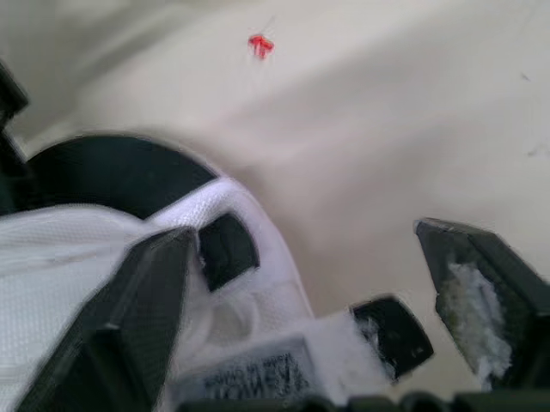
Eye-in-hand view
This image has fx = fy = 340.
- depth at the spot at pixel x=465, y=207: 13 centimeters
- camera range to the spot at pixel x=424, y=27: 15 centimeters
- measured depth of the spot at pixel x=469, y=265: 8 centimeters
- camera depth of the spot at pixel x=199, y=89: 16 centimeters
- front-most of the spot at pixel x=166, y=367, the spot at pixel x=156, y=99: The spot at pixel x=166, y=367
